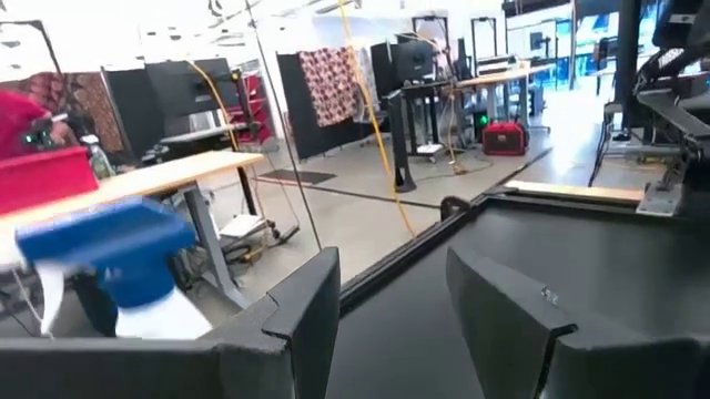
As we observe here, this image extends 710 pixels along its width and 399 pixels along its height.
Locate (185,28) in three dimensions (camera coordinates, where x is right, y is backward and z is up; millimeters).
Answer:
(-2256, -4668, 2296)

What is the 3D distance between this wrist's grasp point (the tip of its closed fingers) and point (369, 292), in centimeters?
50.0

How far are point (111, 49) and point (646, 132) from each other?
16.596ft

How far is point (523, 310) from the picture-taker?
0.065 m

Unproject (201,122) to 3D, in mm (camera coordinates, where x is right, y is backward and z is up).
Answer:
(-1118, -2555, 577)

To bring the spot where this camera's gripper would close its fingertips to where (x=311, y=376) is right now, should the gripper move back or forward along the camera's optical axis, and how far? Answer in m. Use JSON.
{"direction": "back", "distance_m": 0.031}

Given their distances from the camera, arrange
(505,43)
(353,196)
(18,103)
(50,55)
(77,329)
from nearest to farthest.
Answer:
(18,103)
(77,329)
(50,55)
(353,196)
(505,43)

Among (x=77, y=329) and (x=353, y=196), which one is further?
(x=353, y=196)

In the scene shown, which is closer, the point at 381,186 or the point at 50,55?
the point at 50,55

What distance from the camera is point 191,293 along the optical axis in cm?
245.3

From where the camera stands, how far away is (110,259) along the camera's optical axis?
8.24 inches

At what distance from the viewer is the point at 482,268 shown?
3.35 inches

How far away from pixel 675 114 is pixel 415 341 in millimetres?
632

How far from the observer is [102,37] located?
401.2cm

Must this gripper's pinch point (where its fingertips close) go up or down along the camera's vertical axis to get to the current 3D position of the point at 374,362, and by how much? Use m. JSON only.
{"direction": "down", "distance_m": 0.179}

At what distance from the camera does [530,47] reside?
16.632 feet

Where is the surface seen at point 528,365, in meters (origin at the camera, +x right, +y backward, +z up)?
(0.030, -0.063, -0.028)

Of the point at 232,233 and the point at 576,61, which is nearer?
the point at 232,233

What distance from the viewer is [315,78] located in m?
5.773

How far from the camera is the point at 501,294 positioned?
72 mm

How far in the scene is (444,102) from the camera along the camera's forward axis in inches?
191.27

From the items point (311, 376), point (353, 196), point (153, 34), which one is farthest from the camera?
point (153, 34)

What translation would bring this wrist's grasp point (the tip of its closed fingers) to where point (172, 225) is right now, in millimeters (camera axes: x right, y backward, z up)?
(-130, -122, 5)

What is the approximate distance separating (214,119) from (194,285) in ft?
3.959

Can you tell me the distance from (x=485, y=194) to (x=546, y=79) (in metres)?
5.096

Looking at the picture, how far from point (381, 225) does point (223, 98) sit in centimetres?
156.5

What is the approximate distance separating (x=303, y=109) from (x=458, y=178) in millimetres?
2937
